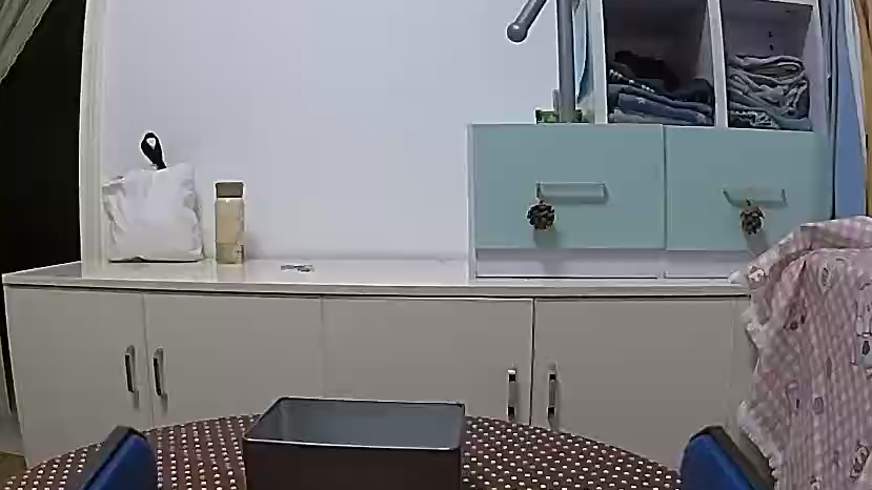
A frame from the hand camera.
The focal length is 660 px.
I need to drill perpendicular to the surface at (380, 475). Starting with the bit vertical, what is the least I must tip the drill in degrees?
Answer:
90 deg
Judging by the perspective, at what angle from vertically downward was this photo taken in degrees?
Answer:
85 deg
